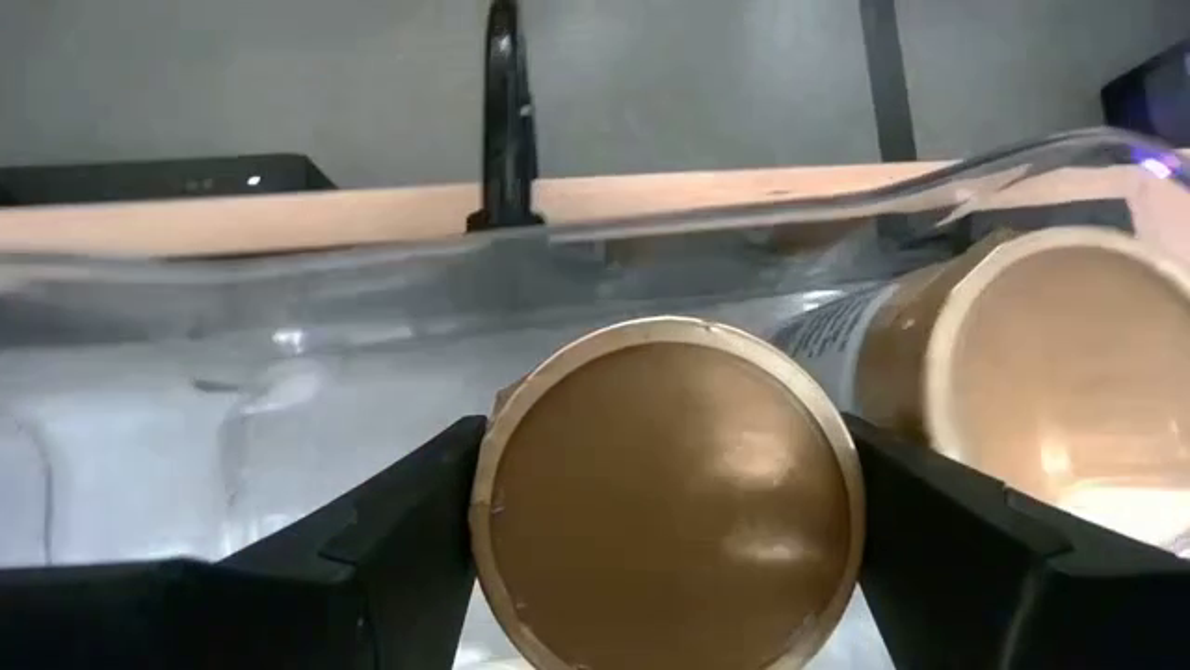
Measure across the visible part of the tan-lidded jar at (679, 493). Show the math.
Real span ≈ 5.7 cm
Edge pixels: (473, 493), (863, 493)
Span in the image = 863 − 473 = 390 px
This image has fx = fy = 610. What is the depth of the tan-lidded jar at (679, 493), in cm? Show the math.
Distance from the camera = focal length × real span ÷ span in the image = 610 × 5.7 ÷ 390 = 8.9 cm
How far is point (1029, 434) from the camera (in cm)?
10.0
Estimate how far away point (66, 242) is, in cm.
19.3
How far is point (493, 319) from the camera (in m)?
0.210
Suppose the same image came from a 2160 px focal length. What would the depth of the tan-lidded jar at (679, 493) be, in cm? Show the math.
Distance from the camera = focal length × real span ÷ span in the image = 2160 × 5.7 ÷ 390 = 31.6 cm
